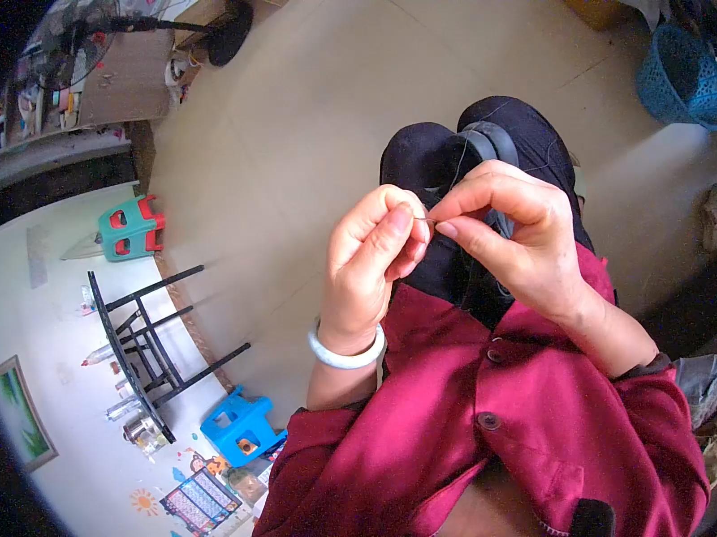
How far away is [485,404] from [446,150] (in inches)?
9.23

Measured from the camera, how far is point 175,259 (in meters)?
1.70

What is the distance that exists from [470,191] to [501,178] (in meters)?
0.02

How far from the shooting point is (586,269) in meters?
0.23

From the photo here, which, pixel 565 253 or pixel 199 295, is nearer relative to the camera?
pixel 565 253

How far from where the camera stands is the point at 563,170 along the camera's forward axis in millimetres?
248

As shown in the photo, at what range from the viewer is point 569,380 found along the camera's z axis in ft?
0.55

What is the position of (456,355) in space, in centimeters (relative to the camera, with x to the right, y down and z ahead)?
(10.1, 9.3, 26.7)

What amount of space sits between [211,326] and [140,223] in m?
0.92

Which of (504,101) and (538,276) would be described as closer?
(538,276)

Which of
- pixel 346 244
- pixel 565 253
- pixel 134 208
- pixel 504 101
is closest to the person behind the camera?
pixel 565 253

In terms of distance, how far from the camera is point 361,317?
186 mm

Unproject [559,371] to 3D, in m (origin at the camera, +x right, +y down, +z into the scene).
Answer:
(0.169, 0.093, 0.178)

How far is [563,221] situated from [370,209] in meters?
0.12

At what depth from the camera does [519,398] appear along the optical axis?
179 millimetres

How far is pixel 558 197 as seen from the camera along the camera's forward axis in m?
0.12

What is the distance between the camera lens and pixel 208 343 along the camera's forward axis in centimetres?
179.4

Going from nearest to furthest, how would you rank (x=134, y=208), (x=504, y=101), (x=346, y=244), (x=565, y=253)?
(x=565, y=253) → (x=346, y=244) → (x=504, y=101) → (x=134, y=208)

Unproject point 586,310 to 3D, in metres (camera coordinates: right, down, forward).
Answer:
(0.158, 0.033, 0.143)

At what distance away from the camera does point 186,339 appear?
180.4 centimetres

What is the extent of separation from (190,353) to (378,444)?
2.19 meters

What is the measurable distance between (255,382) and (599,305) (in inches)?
74.79
